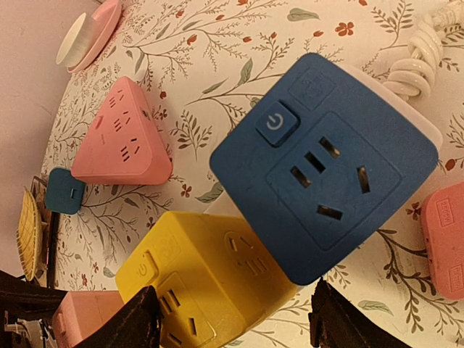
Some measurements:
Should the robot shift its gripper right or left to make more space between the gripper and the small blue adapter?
left
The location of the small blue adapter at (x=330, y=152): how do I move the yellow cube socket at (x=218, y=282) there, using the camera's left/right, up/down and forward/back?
right: 3.4 centimeters / up: 4.5 centimeters / back: 1.2 centimeters
